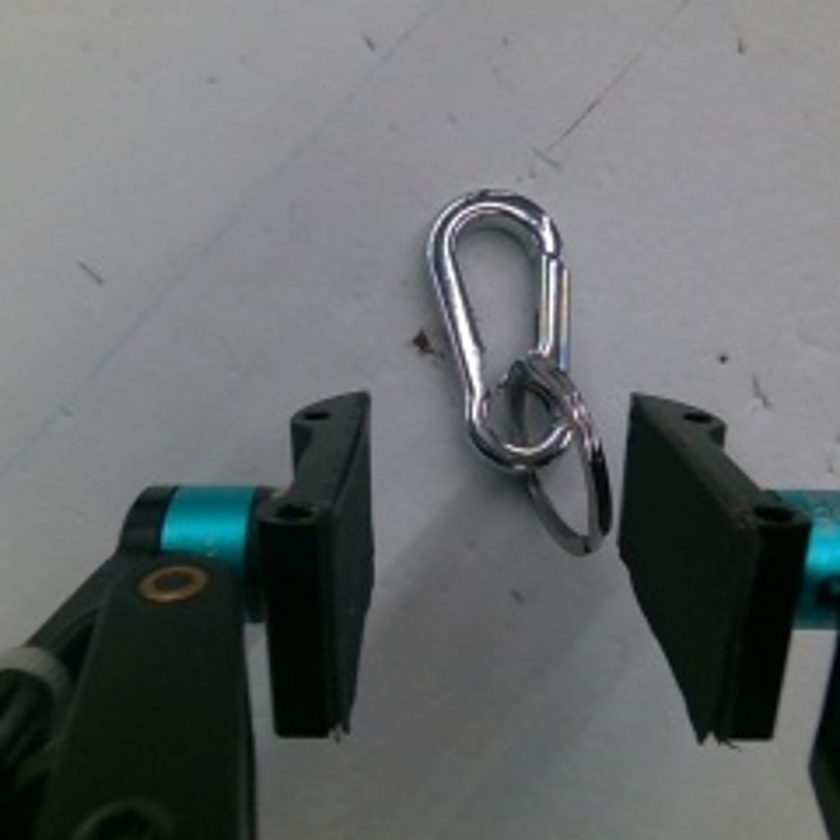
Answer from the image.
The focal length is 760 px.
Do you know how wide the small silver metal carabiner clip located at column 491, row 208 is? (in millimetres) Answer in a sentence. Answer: From the image, the width of the small silver metal carabiner clip located at column 491, row 208 is estimated at 18 millimetres.
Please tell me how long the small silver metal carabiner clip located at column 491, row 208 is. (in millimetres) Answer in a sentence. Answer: Measured along its longest side, the small silver metal carabiner clip located at column 491, row 208 is about 60 millimetres.
